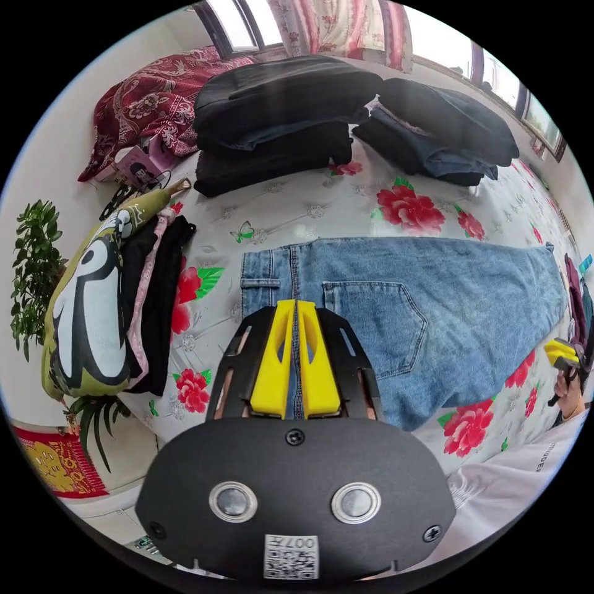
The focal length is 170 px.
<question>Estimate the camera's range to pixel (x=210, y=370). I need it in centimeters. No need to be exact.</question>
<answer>27cm.</answer>
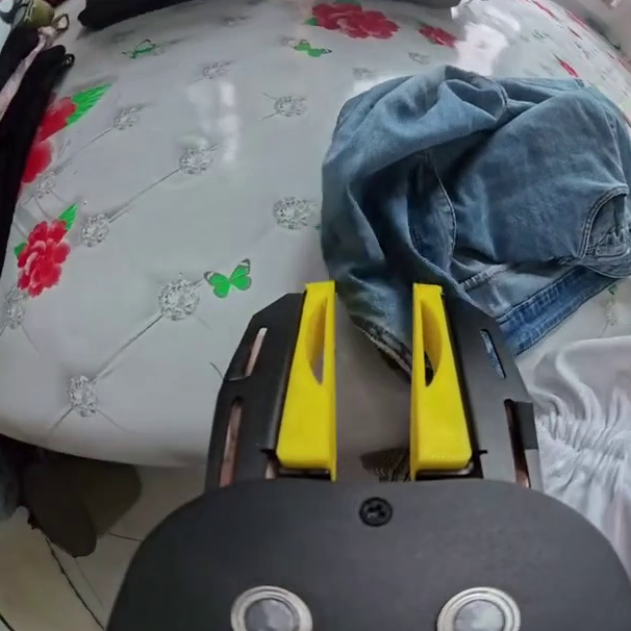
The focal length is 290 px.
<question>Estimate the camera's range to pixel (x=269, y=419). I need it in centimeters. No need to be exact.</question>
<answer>8cm.</answer>
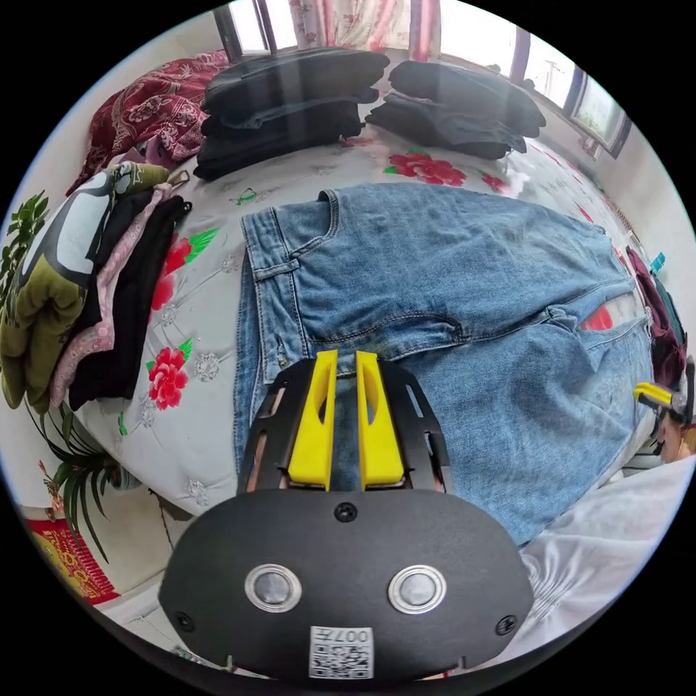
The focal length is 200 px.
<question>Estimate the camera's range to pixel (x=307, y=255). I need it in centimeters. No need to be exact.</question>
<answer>20cm.</answer>
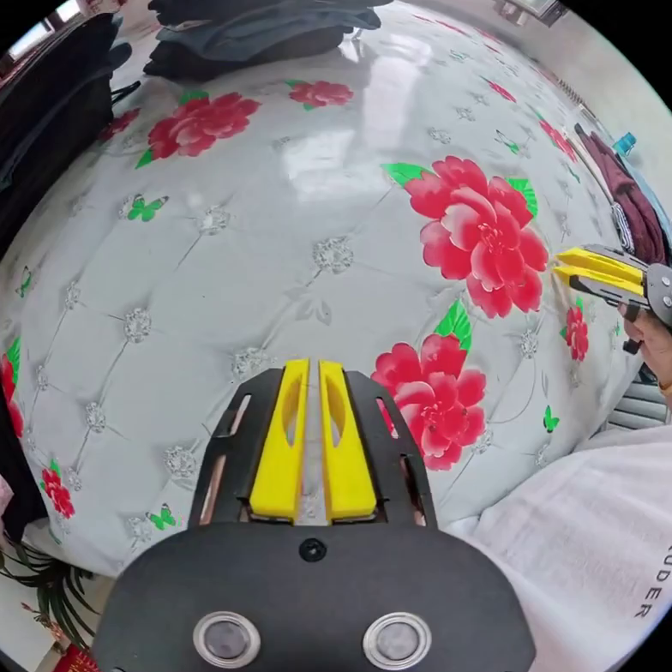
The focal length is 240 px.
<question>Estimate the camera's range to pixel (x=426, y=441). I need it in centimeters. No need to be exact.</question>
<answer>22cm.</answer>
